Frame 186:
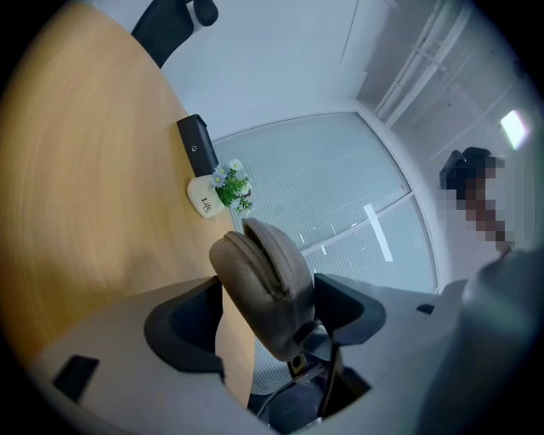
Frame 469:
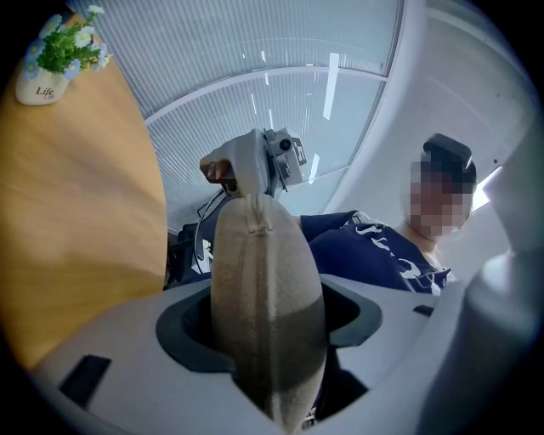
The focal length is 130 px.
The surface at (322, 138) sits 39.7 in from the camera.
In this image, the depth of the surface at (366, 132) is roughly 41.5 in.
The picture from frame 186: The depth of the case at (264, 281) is 3.2 in.
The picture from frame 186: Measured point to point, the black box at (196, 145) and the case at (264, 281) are 18.6 in apart.
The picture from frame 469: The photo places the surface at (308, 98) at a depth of 25.4 in.
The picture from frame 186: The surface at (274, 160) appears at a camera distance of 37.3 in.
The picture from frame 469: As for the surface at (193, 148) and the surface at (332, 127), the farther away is the surface at (332, 127).
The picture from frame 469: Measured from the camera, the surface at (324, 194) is 80.8 in away.
